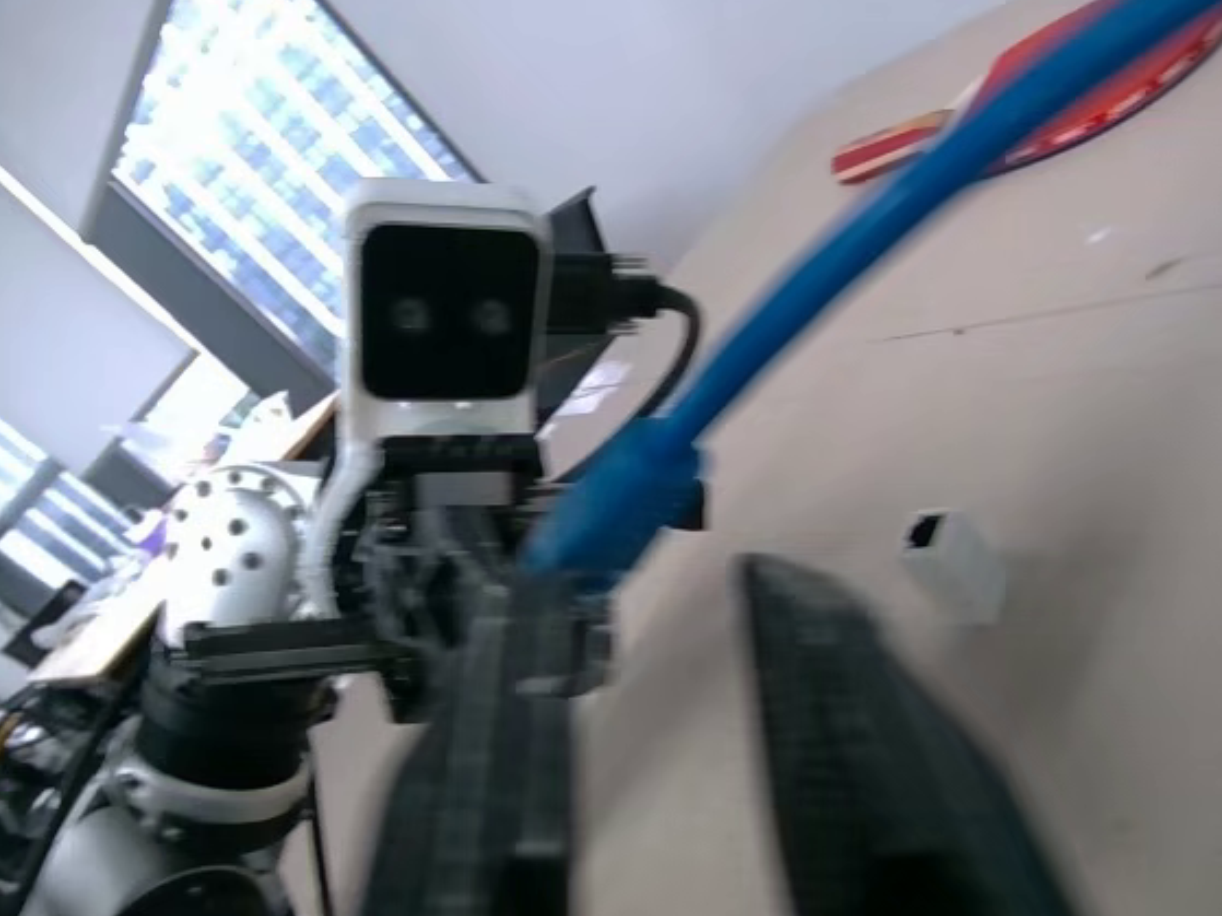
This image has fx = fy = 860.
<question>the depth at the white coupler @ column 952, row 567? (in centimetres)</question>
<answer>About 25.2 cm.</answer>
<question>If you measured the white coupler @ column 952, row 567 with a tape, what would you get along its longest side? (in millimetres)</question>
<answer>Around 36 mm long.</answer>
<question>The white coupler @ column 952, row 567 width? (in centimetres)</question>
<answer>Around 2.3 cm across.</answer>
